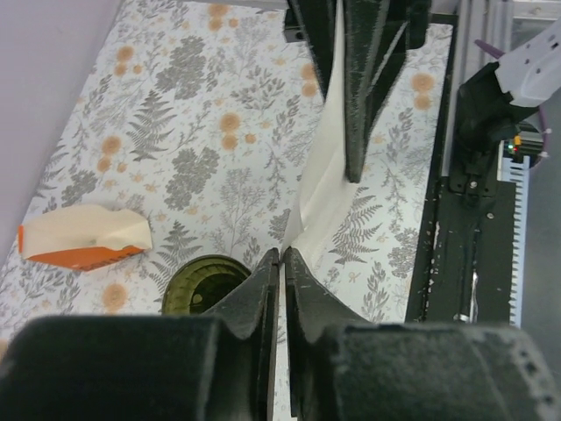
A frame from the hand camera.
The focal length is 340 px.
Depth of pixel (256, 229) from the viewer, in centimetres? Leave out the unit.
57.6
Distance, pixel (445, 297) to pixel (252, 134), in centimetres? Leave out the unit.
41.9
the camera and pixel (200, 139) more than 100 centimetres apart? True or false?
false
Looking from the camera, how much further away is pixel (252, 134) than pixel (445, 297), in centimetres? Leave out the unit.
12.5
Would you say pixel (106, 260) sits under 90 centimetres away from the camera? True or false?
true
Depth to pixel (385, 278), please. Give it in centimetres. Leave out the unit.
52.6
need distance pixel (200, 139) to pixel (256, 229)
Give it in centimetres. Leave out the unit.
20.9
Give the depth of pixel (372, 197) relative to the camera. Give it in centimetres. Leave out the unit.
56.5
